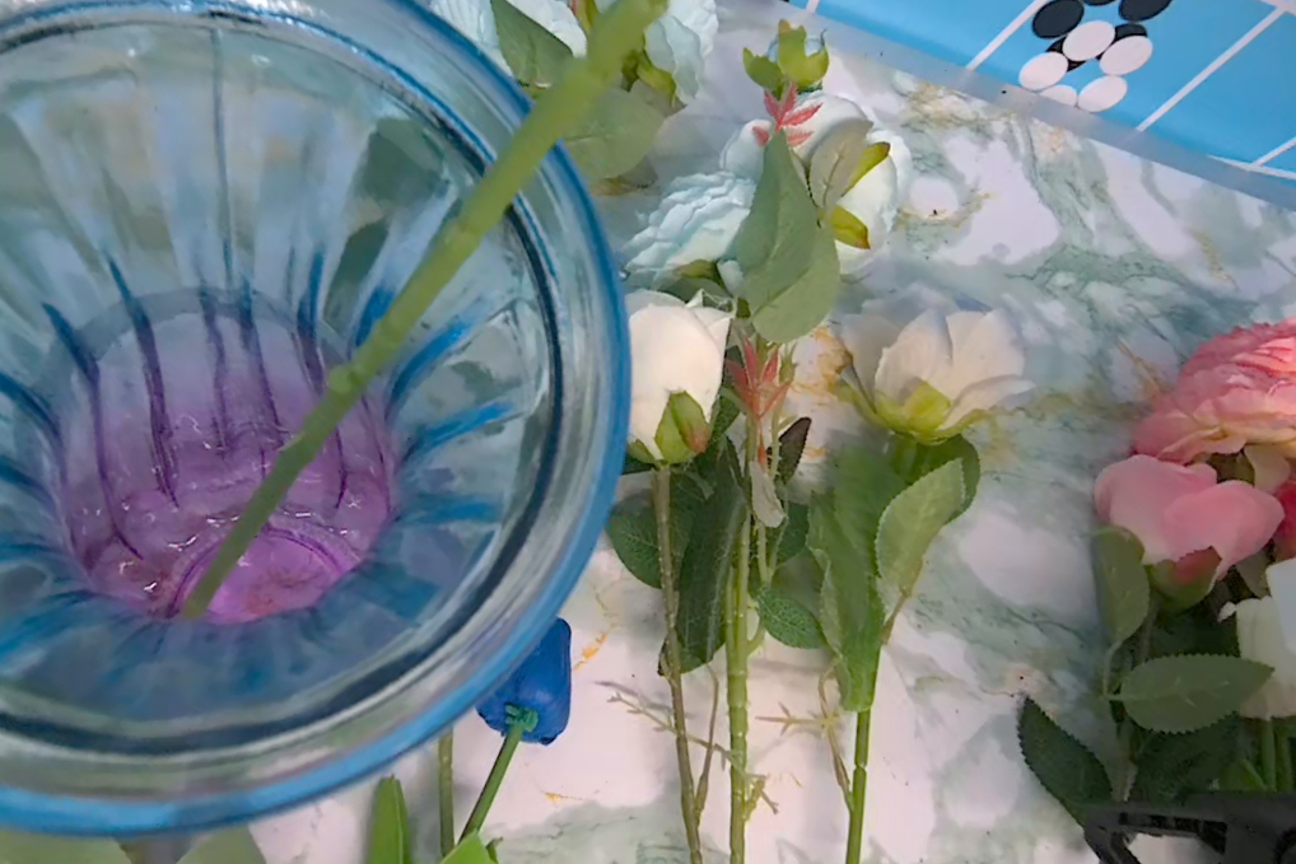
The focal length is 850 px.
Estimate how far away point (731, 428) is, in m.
0.33
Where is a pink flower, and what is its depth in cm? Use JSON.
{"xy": [1224, 410], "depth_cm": 39.0}
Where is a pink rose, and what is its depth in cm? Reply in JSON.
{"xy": [1182, 510], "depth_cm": 36.5}
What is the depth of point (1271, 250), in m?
0.50
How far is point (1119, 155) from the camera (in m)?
0.49
